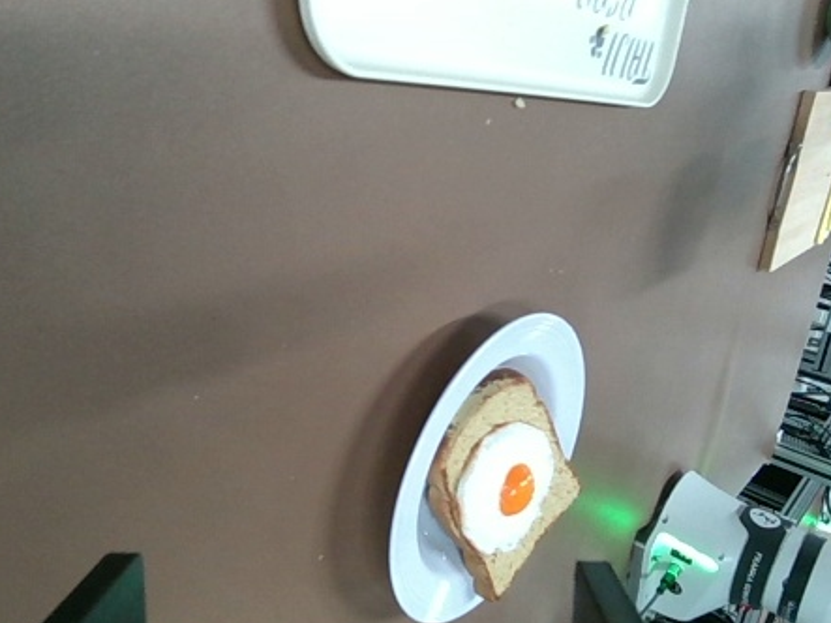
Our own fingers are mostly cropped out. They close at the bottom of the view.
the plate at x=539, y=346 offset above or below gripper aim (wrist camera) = up 20mm
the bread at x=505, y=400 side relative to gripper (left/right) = right
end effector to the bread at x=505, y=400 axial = 318mm
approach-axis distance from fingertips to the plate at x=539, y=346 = 322mm
